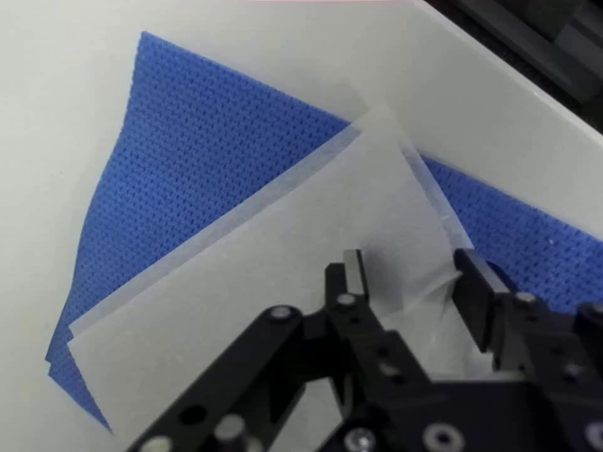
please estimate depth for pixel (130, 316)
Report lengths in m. 0.21
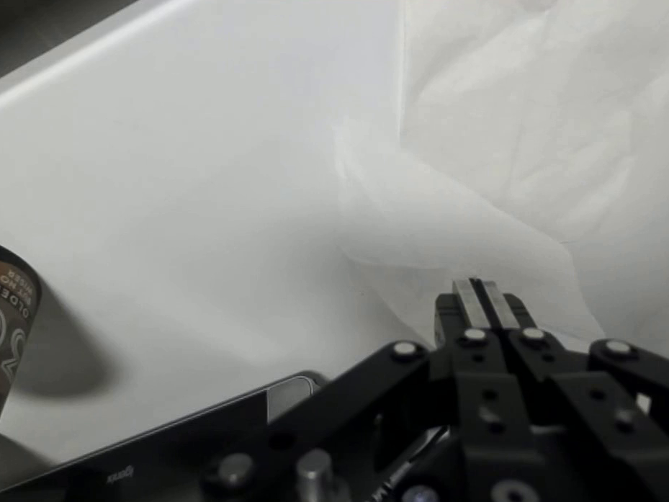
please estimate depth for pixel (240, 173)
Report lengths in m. 0.28
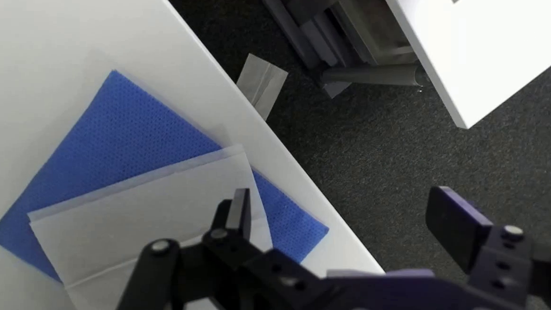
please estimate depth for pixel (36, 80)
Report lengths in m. 0.27
